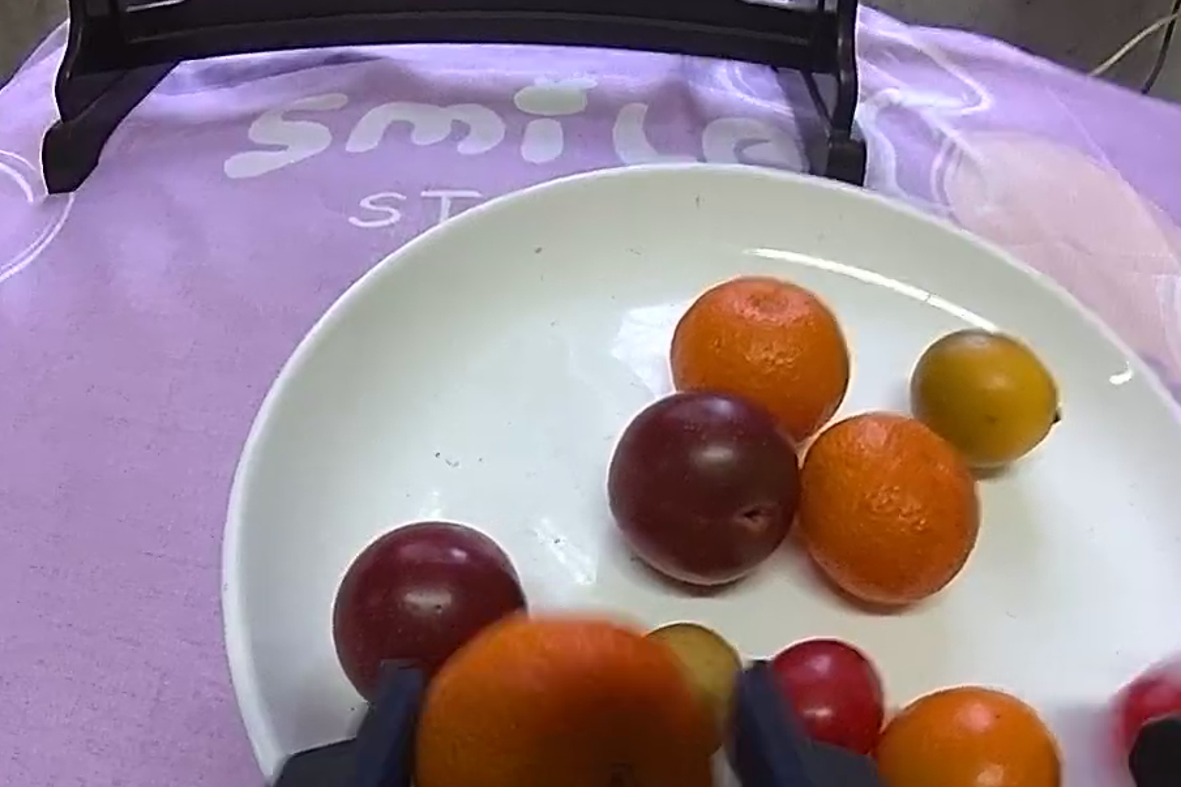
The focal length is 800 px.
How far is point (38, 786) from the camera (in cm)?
14.3
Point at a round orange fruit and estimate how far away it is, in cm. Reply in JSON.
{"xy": [560, 766], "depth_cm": 9.0}
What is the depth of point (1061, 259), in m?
0.276
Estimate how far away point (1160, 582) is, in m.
0.177
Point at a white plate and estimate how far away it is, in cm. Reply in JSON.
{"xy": [473, 377], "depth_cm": 21.4}
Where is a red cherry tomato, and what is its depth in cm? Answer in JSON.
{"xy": [829, 684], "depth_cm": 14.1}
